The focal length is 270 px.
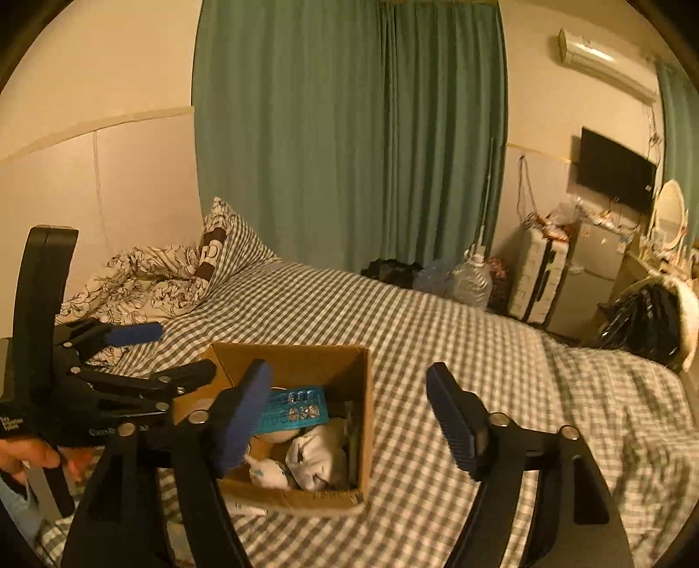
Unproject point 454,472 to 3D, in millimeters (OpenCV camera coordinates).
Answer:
(129, 221, 259)

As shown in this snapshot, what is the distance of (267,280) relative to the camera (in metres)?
0.672

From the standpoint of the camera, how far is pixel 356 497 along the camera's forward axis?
17.4 centimetres

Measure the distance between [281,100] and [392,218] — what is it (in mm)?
1431

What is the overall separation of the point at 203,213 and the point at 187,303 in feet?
1.408

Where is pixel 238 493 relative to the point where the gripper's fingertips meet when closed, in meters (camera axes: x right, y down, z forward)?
(-0.104, 0.149, 0.055)

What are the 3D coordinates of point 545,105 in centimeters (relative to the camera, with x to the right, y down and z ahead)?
(138.7, -132.5, 117.0)

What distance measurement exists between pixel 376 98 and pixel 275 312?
1863 millimetres

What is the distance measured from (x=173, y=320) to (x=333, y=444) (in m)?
0.413

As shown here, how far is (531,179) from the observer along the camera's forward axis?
148.1 cm

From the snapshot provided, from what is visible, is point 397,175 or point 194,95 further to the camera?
point 397,175

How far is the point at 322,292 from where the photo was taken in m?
0.618

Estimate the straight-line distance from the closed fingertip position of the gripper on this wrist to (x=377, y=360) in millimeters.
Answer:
319

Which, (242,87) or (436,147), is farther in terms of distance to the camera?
(436,147)

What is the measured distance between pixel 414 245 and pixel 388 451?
6.851 feet

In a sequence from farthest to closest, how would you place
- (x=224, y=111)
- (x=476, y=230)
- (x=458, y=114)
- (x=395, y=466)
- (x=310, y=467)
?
1. (x=476, y=230)
2. (x=458, y=114)
3. (x=224, y=111)
4. (x=395, y=466)
5. (x=310, y=467)

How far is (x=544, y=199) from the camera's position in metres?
1.481

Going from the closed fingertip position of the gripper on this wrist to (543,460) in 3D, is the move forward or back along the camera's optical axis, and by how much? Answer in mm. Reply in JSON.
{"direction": "back", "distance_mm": 69}

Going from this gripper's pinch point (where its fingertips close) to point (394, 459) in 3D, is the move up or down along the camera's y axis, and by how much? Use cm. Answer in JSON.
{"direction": "down", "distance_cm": 17.1}

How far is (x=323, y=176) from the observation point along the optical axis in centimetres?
133.6

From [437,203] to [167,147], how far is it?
1893 millimetres

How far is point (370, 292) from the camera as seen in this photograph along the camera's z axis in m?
0.605

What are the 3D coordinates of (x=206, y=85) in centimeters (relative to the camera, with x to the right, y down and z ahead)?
(-47.2, -68.7, 60.1)

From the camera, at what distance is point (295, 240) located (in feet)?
4.297

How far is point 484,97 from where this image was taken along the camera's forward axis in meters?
1.409

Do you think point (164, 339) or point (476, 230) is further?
point (476, 230)

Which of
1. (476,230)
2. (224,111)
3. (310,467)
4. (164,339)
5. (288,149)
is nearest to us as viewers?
(310,467)
